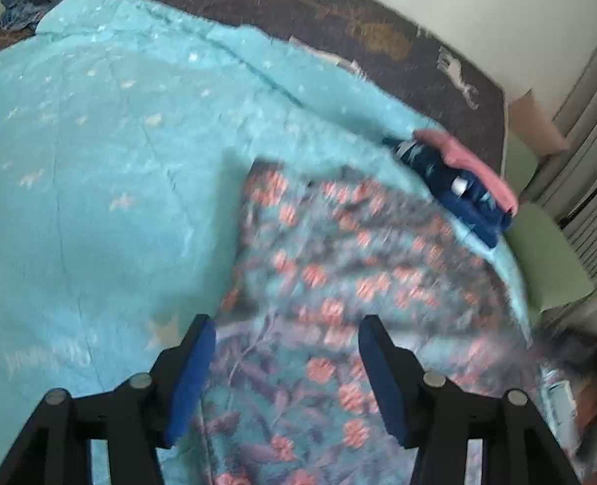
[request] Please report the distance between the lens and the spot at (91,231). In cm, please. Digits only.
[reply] 16.2
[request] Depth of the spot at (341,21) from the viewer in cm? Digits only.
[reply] 86.6
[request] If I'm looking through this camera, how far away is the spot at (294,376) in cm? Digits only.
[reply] 15.8
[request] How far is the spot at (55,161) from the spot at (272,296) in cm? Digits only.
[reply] 22.1
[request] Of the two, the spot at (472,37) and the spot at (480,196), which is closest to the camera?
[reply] spot at (480,196)
